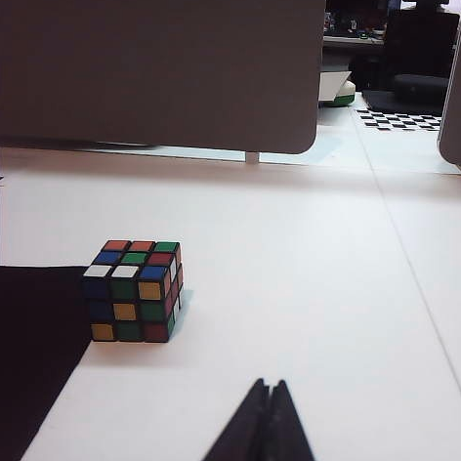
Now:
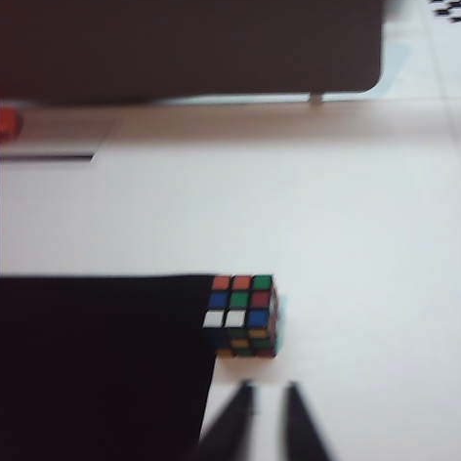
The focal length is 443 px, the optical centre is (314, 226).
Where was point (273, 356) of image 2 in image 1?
[166, 340]
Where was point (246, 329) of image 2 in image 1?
[136, 282]
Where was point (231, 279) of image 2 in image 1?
[130, 243]
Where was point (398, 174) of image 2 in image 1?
[326, 210]
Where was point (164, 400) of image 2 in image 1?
[7, 377]
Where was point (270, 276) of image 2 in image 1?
[176, 243]
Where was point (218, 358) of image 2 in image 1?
[93, 341]
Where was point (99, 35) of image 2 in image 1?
[43, 69]
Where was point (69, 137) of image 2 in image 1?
out of view
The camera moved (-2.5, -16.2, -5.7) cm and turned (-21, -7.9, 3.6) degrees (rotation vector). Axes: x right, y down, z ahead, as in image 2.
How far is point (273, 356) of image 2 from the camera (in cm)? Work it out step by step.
In image 1: (166, 340)
Lens distortion: small
Corrected for the turn = (166, 340) rotated by (21, 7.9, -3.6) degrees = (237, 180)
Shift in y = 180 - 356 = -176 px
Pixels from centre = 180 - 226 = -46 px
Depth = (focal length * move down - pixels from centre * move ahead) / shift = (443 * (-16.2) - (-46) * (-5.7)) / (-176) = (-7176.6 - 262.2) / (-176) = -7438.8 / (-176) = 42.3 cm
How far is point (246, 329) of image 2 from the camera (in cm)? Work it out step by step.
In image 1: (136, 282)
Lens distortion: small
Corrected for the turn = (136, 282) rotated by (21, 7.9, -3.6) degrees = (200, 127)
Shift in y = 127 - 329 = -202 px
Pixels from centre = 127 - 226 = -99 px
Depth = (focal length * move down - pixels from centre * move ahead) / shift = (443 * (-16.2) - (-99) * (-5.7)) / (-202) = (-7176.6 - 564.3) / (-202) = -7740.9 / (-202) = 38.3 cm
